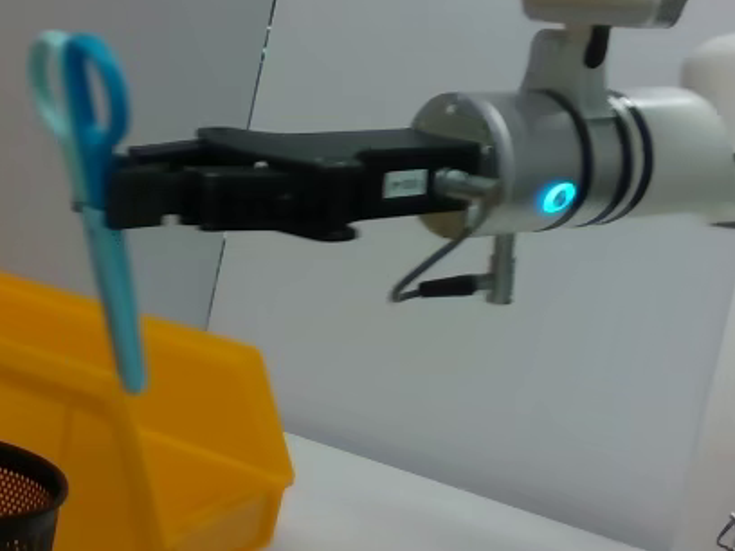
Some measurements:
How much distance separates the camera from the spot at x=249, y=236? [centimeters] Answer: about 93.6 centimeters
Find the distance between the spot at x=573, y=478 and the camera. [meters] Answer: about 0.872 meters
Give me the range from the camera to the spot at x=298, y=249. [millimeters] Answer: about 925 millimeters
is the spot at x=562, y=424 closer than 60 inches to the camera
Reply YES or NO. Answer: YES
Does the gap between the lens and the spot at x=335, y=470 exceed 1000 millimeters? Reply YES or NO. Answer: NO
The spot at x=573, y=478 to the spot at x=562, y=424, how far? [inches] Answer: about 1.6 inches
